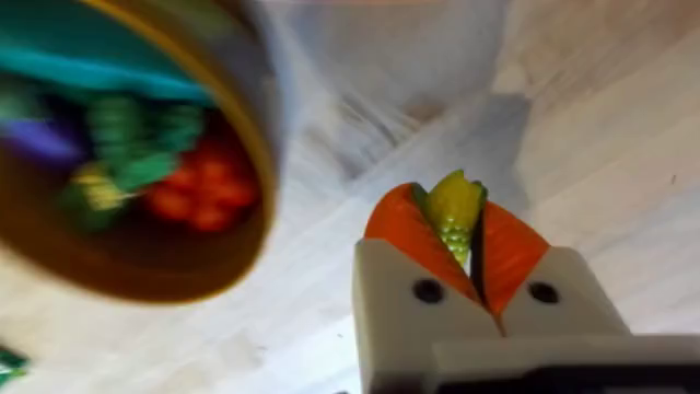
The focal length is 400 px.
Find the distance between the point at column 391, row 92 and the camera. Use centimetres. It's roughly 23.2 centimetres from the lens.
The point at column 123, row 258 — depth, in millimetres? Close to 204 millimetres.
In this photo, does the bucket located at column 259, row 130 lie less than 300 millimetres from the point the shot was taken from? Yes.
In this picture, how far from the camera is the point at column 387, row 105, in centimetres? Roughly 23.6 centimetres.
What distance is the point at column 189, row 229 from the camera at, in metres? Depth: 0.211 metres.
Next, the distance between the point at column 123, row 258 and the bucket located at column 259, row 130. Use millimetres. Close to 115 millimetres.
